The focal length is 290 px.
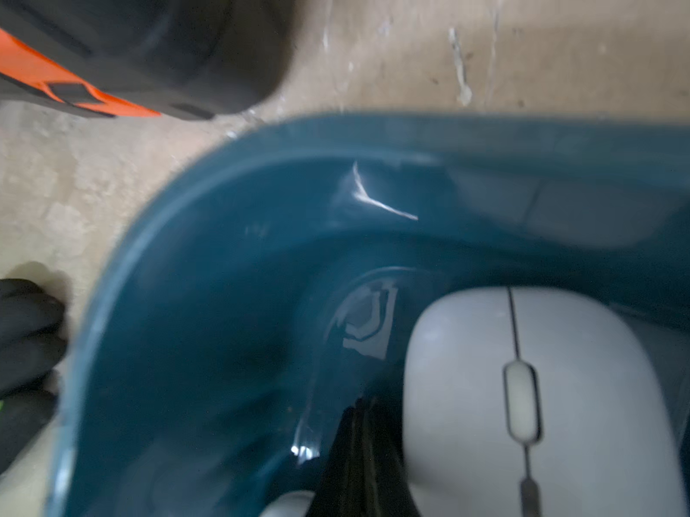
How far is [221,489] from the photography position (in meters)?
0.091

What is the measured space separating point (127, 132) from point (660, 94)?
0.712 ft

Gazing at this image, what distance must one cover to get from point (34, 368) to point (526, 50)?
25.8 centimetres

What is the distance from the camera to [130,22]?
2.88 inches

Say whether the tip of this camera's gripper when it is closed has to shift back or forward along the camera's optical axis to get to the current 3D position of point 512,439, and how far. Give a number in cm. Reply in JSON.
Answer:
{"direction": "back", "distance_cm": 3.4}

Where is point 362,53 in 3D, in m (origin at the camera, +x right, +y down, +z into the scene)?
(0.007, -0.072, 0.108)

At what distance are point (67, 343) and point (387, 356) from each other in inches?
7.33

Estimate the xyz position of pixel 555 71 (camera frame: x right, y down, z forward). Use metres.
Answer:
(0.063, -0.053, 0.084)

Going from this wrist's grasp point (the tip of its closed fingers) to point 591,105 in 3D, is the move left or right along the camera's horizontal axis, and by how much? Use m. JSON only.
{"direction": "right", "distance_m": 0.066}

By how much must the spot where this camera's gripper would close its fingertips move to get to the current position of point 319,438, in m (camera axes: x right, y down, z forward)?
(-0.014, 0.008, 0.007)

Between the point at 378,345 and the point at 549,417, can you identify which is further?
the point at 378,345

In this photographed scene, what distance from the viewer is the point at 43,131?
18.9 centimetres

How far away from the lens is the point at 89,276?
166mm

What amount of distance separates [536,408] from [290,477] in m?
0.085

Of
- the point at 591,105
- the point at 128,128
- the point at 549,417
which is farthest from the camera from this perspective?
the point at 128,128

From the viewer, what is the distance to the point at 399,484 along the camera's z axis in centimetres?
6.2

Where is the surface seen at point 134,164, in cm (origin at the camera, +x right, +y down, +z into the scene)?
(-10.8, -4.5, 15.5)

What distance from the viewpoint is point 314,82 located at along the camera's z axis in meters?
0.115

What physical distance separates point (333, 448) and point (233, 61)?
0.355ft

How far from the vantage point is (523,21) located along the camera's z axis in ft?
0.288

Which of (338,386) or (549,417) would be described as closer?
(549,417)

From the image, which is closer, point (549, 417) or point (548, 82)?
point (549, 417)

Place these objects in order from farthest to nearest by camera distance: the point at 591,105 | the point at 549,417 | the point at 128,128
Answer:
the point at 128,128 > the point at 591,105 > the point at 549,417

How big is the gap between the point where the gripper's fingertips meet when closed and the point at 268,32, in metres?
0.125

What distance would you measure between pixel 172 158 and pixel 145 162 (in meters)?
0.019

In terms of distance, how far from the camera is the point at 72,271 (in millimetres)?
172

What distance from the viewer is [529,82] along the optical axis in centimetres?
8.7
